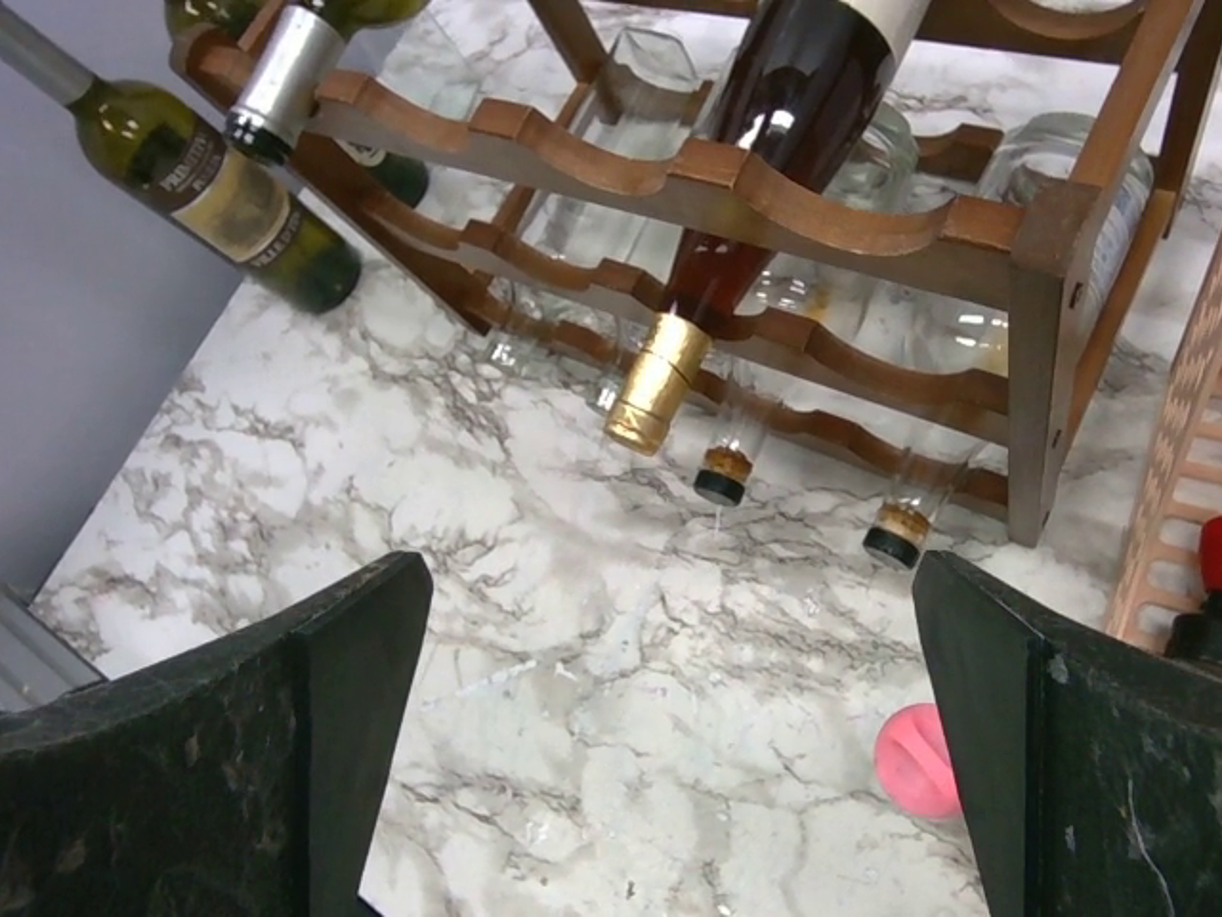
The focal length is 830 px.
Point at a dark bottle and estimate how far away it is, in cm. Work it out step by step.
Location: (149, 144)
Opposite edges: (117, 184), (179, 101)
Span in pixels = √((179 - 117)² + (184 - 101)²) = 104 px
Physical span ≈ 6.9 cm
Distance from the camera = focal length × physical span / span in pixels = 830 × 6.9 / 104 = 55.1 cm
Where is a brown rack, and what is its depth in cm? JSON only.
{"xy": [988, 253], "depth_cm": 22.8}
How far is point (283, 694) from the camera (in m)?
0.10
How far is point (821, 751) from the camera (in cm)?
44.3
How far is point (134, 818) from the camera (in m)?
0.07
